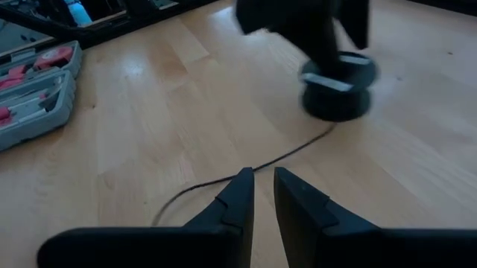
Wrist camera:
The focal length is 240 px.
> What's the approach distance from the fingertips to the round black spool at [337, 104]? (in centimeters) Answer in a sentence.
The forward offset of the round black spool at [337, 104] from the gripper's fingertips along the gripper's pointing direction is 11.5 cm.
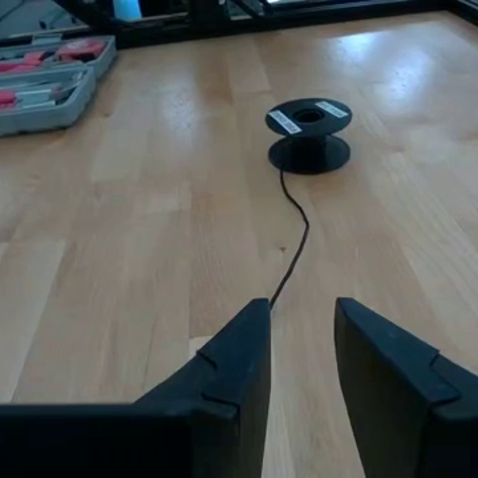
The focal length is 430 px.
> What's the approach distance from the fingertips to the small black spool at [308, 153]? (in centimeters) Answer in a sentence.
The forward offset of the small black spool at [308, 153] from the gripper's fingertips along the gripper's pointing direction is 26.7 cm.
